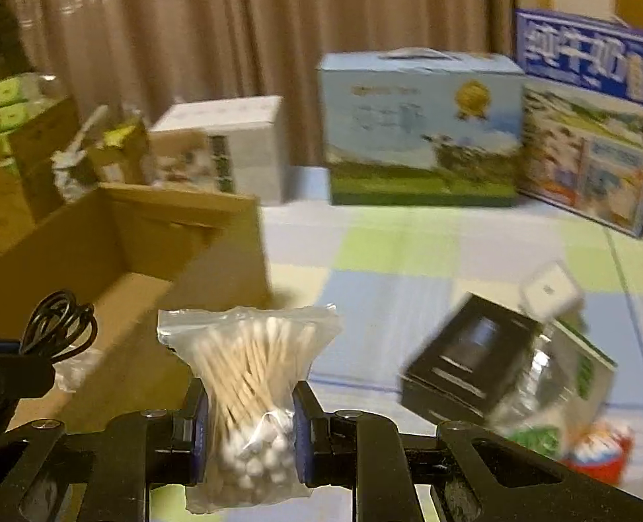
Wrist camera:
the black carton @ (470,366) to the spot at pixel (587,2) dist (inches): 27
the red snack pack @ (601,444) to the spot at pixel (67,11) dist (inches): 80
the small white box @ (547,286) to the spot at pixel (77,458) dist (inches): 19
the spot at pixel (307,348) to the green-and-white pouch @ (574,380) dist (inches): 12
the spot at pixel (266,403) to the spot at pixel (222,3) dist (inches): 63
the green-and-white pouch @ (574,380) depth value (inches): 14
